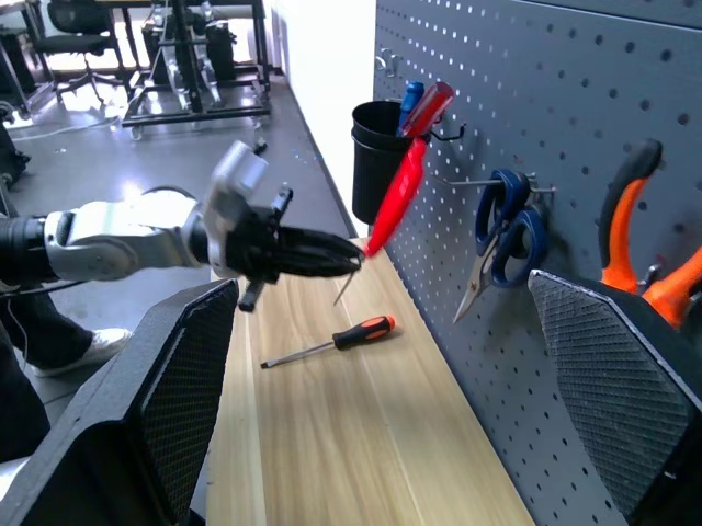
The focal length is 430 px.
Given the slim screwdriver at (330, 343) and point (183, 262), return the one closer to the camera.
point (183, 262)
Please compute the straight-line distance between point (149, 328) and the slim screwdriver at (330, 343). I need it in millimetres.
approx. 500 millimetres
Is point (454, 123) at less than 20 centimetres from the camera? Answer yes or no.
no
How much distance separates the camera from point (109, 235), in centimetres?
approx. 37.0 centimetres
